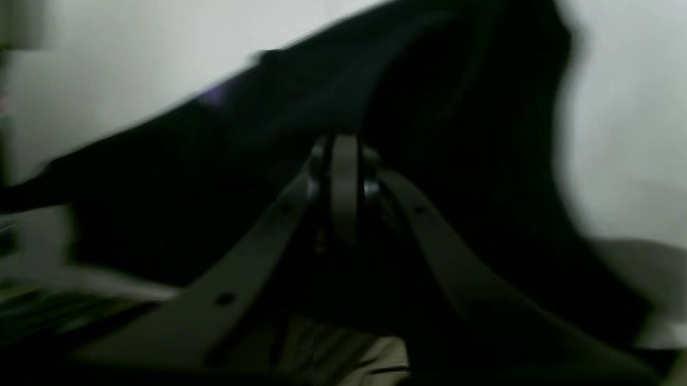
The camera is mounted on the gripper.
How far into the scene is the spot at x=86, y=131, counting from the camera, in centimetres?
43.4

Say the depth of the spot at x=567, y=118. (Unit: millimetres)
144

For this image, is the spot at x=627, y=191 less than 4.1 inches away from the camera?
Nope.

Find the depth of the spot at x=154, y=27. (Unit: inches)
12.6

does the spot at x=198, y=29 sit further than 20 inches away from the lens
Nope.

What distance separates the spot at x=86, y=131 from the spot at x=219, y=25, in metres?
0.296

